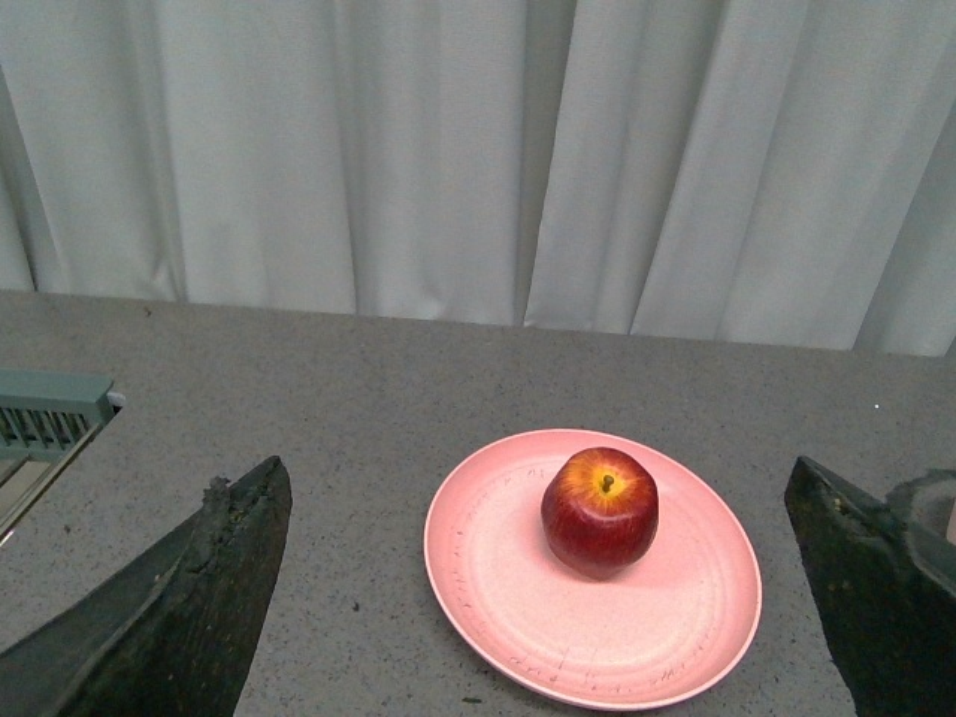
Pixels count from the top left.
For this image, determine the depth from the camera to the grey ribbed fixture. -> 0.572 m
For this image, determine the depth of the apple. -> 0.379 m
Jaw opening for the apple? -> 0.073 m
